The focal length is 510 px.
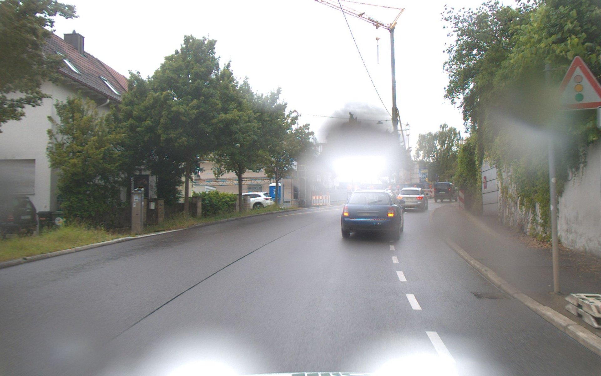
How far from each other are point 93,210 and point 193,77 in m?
6.56

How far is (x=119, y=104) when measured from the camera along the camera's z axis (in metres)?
25.4

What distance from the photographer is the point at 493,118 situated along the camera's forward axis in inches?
734

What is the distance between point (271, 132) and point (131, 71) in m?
9.94

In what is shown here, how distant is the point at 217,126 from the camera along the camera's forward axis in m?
20.3

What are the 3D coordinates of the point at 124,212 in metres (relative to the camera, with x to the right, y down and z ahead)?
(-8.23, 1.21, 22.96)

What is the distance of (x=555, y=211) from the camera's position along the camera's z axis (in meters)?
12.4

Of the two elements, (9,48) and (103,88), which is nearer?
(9,48)

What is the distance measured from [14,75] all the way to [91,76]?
18031 mm

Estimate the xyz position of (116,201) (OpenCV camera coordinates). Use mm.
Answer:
(-8516, 713, 22749)

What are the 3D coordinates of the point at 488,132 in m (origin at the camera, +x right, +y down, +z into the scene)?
(7.17, -1.97, 19.81)

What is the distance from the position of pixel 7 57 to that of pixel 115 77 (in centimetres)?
2462

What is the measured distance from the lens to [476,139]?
2445cm

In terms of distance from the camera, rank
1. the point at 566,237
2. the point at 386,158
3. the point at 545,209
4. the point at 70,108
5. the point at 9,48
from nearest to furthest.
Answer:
the point at 9,48
the point at 566,237
the point at 545,209
the point at 70,108
the point at 386,158

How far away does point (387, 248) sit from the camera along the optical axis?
1277 centimetres

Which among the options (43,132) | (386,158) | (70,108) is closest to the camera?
(43,132)

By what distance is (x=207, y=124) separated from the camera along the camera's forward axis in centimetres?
2118

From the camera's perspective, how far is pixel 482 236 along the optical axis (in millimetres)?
14861

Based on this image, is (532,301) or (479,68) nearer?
(532,301)

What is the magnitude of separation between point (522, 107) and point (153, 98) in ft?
44.8

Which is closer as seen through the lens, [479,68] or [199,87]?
[479,68]

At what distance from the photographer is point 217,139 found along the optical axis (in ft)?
73.1

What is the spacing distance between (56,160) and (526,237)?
16216 millimetres
